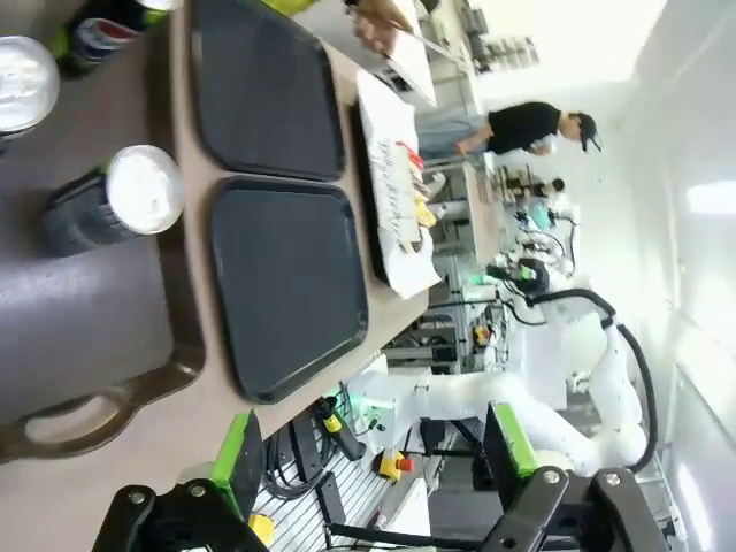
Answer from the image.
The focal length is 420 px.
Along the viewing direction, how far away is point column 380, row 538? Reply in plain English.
Around 2.1 ft.

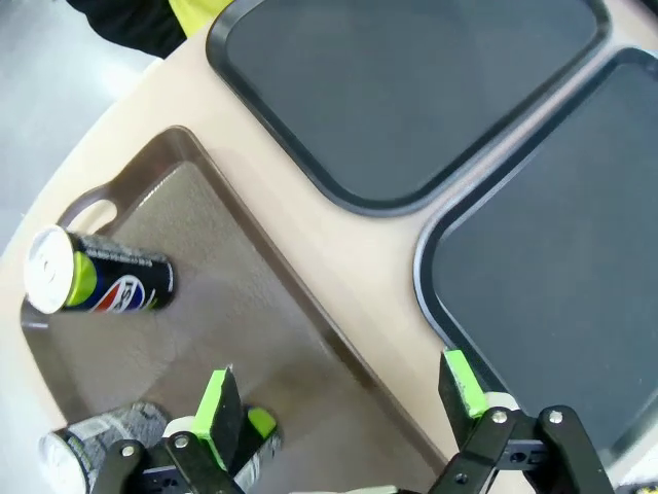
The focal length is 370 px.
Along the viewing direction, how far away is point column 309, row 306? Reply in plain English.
Around 0.9 ft.

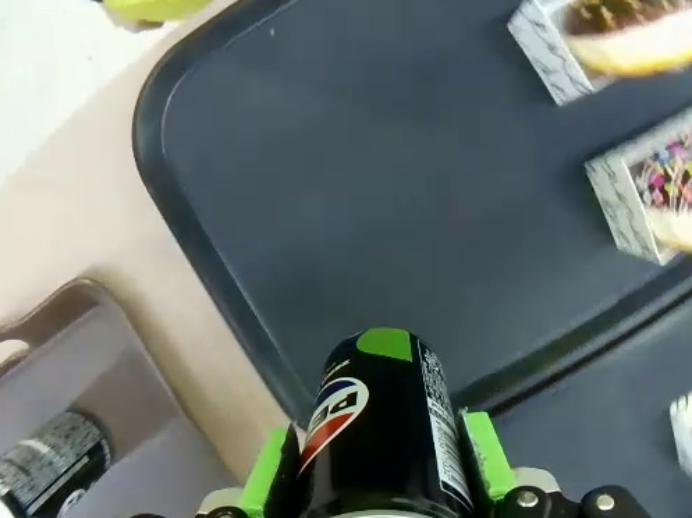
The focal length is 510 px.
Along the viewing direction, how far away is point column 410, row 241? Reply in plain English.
Around 0.9 ft.

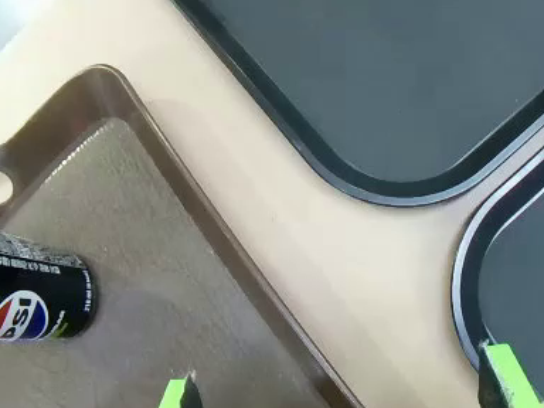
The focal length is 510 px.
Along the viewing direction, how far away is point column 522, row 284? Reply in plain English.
Around 0.7 ft.

